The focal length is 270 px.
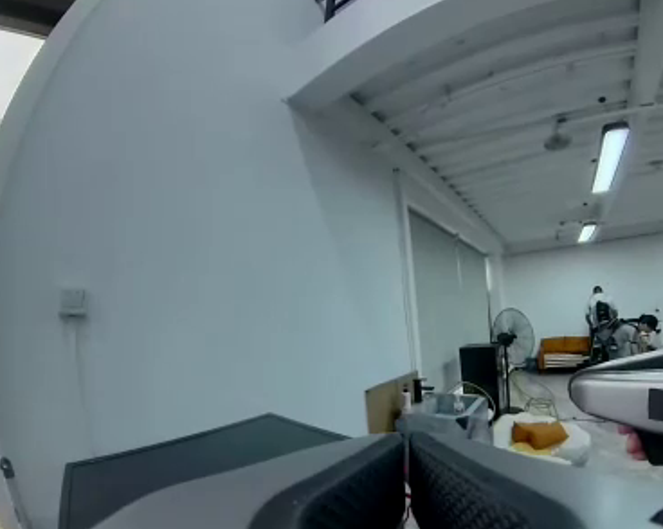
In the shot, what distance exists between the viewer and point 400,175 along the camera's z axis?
2.422 m

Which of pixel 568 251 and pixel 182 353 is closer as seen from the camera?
pixel 182 353

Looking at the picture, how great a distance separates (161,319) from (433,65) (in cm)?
198.0

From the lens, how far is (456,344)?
317.2cm

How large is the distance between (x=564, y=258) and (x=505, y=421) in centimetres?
439.8

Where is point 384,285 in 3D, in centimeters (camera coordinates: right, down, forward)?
(38.7, 15.0, 198.0)

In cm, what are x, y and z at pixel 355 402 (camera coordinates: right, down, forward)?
(12.0, 83.6, 153.0)

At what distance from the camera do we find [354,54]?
1.235 metres

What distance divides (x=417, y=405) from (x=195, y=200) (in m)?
1.828

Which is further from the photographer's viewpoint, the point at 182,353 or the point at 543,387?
the point at 543,387

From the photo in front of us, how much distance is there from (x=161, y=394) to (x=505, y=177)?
138.03 inches

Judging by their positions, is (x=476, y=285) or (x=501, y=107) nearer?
(x=501, y=107)

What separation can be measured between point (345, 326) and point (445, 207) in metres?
2.431

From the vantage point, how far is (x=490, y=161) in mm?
2431

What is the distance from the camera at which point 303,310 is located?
1.419 metres

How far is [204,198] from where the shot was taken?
3.794 feet

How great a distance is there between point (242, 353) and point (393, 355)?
1.160 meters

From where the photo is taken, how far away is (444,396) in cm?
179.0

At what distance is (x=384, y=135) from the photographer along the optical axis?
211.5 cm

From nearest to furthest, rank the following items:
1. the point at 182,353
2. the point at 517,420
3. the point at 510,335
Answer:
the point at 182,353
the point at 517,420
the point at 510,335

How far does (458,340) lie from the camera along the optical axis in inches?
127.80

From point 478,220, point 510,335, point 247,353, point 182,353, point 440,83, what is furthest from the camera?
point 478,220

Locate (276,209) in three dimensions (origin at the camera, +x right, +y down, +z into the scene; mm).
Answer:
(-280, -277, 1413)
